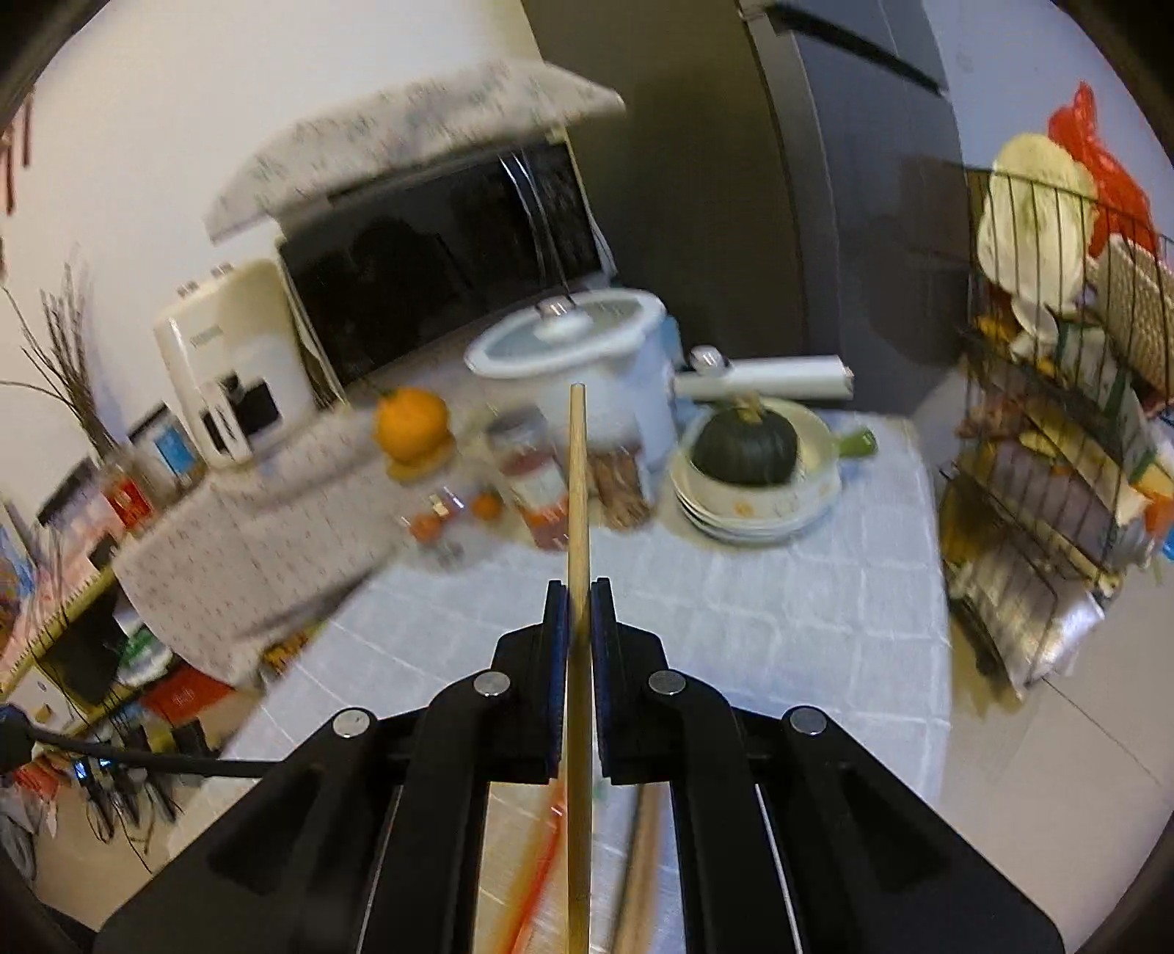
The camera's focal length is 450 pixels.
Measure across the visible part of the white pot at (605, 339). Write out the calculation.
Physical size: about 20.1 cm
Edge pixels: (488, 384), (672, 376)
Size in pixels = sqrt((672 - 488)^2 + (384 - 376)^2) = 184 px
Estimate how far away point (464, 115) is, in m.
0.444
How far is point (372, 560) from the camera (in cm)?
68.3
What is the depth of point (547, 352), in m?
0.453
